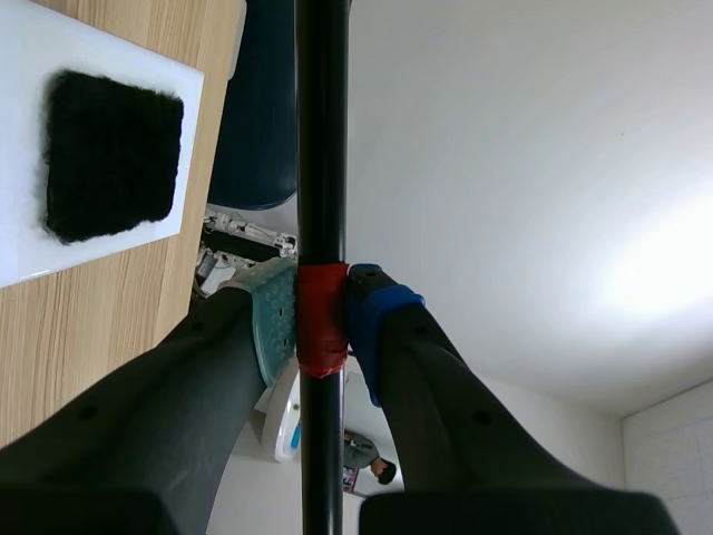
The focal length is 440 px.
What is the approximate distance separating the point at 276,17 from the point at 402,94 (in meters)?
0.816

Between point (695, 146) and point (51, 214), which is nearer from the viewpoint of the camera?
point (51, 214)

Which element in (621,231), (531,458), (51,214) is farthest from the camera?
(621,231)

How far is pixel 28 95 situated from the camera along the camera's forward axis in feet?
0.538

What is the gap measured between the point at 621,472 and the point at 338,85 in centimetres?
305.6

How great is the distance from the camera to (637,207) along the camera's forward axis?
4.695 ft

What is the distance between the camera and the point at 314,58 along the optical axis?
10.4 centimetres

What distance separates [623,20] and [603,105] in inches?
8.71

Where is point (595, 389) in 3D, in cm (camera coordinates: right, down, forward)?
(128.5, 69.0, 239.5)

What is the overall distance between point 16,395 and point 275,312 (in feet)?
1.042

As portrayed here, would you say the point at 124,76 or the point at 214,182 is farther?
the point at 214,182

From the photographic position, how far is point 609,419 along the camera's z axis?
2.582 m

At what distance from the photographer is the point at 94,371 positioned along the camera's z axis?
15.61 inches

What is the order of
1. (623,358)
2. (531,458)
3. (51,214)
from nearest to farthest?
(531,458), (51,214), (623,358)

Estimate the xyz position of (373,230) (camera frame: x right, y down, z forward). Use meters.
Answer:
(0.041, -0.144, 1.797)

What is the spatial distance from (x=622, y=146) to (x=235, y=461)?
7.406 ft

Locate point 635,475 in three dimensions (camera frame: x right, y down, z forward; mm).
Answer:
(1510, 1167, 2387)

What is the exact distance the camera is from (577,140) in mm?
1304

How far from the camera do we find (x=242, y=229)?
6.349 ft

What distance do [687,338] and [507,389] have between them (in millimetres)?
1004

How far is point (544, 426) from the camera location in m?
2.536

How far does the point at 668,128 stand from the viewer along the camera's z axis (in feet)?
3.989

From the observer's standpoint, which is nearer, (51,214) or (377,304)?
(377,304)
